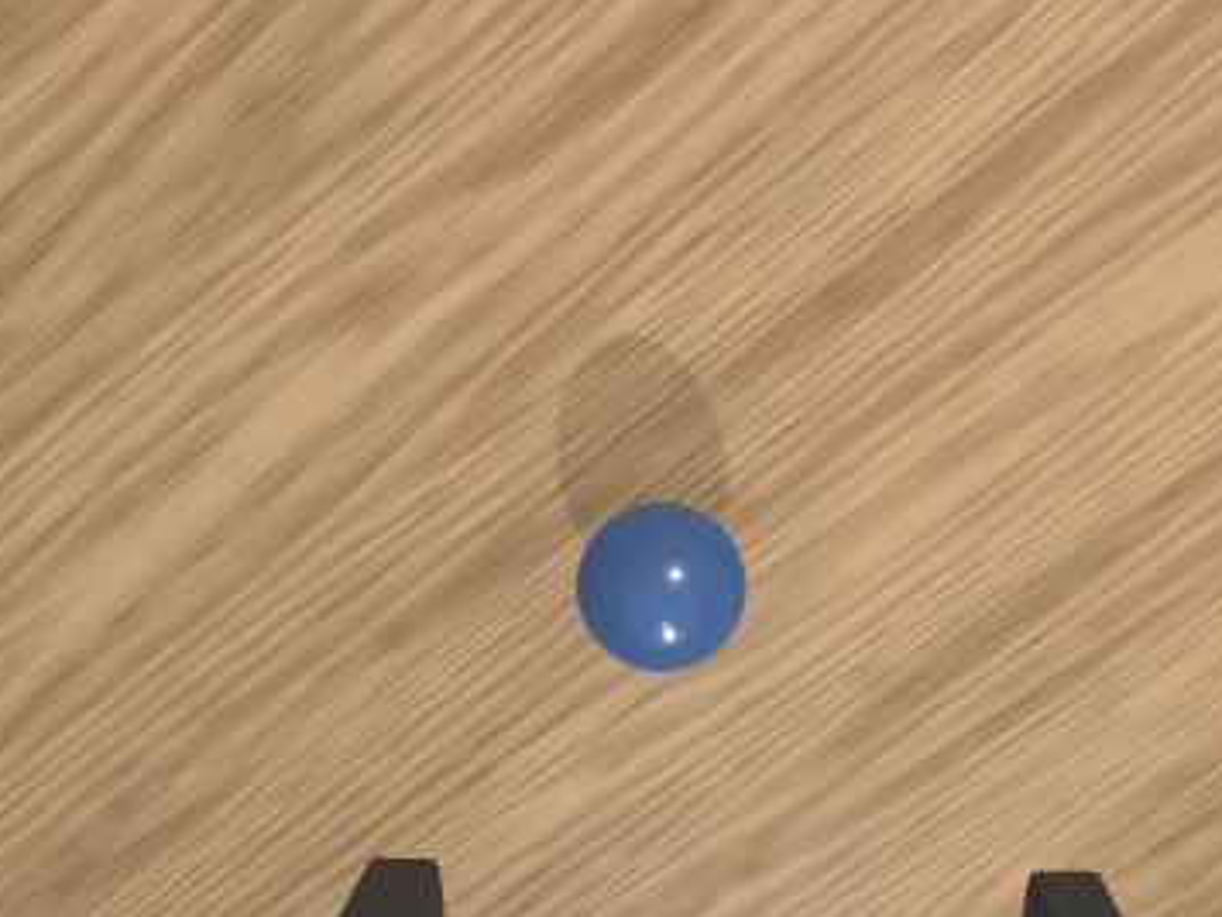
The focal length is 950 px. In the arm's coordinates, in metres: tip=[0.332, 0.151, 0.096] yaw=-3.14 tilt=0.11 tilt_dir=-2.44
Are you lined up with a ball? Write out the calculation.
Ball: pixel (660, 585)
Where the gripper would land: (695, 613)
Offset right in the picture: about -0.007 m
Offset up in the picture: about 0.006 m
Picture right, in the arm's axes = (cos(yaw), sin(yaw)) = (cos(-3.14), sin(-3.14)) = (-1.000, -0.002)
Picture up, in the arm's axes = (-sin(yaw), cos(yaw)) = (0.002, -1.000)
Move = offset right * picture right + offset up * picture up = -0.007 * (-1.000, -0.002) + 0.006 * (0.002, -1.000) = (0.007, -0.006) m
New position = tip + move = (0.332, 0.151) + (0.007, -0.006) = (0.339, 0.145) m
Length of the move = sqrt(0.007^2 + (-0.006)^2) = 0.009 m
Lined up (within 0.02 m)? 0.009 < 0.02, so yes
